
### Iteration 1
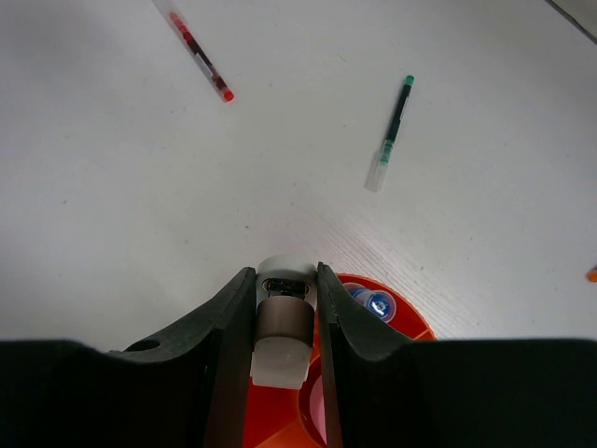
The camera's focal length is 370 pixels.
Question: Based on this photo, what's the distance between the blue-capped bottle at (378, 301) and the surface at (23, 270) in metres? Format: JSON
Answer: {"value_m": 0.300}

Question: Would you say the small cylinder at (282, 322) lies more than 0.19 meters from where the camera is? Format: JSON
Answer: {"value": false}

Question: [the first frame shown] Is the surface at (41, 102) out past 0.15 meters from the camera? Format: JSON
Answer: {"value": true}


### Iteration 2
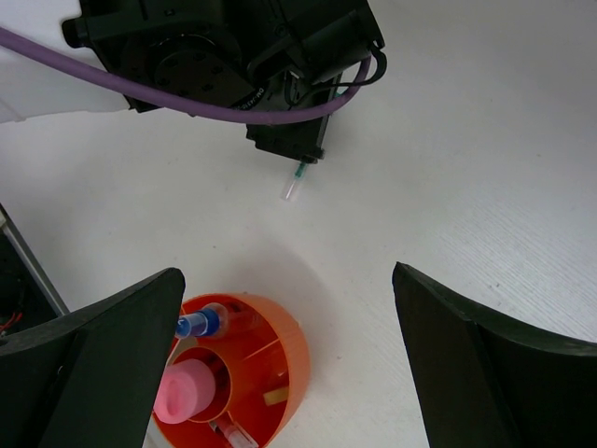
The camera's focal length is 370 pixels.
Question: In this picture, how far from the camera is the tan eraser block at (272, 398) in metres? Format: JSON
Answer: {"value_m": 0.356}

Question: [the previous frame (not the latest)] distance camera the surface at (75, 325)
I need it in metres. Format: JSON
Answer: {"value_m": 0.304}

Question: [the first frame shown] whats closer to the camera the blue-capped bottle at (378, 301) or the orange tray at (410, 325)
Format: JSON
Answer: {"value": "blue-capped bottle"}


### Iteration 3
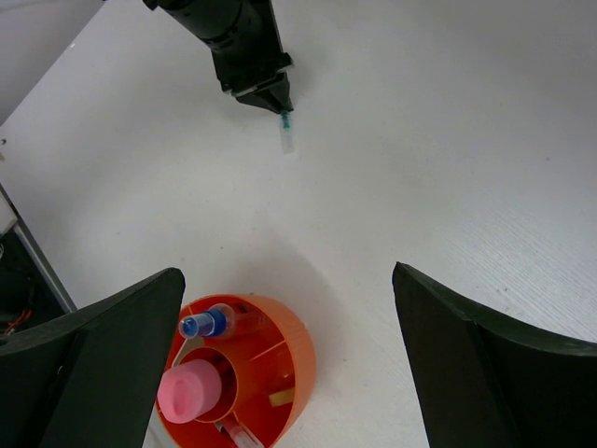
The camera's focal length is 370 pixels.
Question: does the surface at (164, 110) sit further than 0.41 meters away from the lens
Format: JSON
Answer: {"value": true}

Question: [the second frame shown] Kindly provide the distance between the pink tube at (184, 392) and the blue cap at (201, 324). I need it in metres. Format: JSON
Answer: {"value_m": 0.050}

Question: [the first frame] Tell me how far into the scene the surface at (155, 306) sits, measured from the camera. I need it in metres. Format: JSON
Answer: {"value_m": 0.317}

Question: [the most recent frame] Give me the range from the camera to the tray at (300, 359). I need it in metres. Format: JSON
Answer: {"value_m": 0.329}

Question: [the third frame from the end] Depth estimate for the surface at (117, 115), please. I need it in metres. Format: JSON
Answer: {"value_m": 0.352}

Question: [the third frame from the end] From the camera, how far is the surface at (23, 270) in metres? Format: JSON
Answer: {"value_m": 0.309}

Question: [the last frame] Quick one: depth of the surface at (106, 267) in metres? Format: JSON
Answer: {"value_m": 0.507}

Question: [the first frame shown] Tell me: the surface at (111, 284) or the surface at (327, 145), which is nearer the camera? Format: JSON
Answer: {"value": "surface at (111, 284)"}

